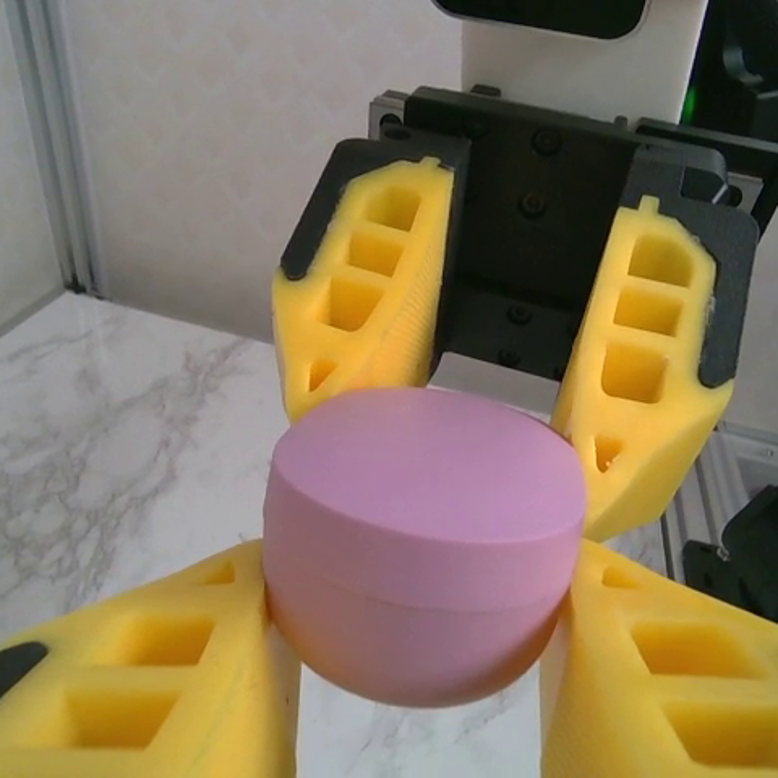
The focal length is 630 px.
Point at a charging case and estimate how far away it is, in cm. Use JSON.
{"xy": [417, 535], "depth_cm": 6.2}
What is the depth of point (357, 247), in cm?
12.0
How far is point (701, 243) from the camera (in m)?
0.12
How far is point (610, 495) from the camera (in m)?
0.10
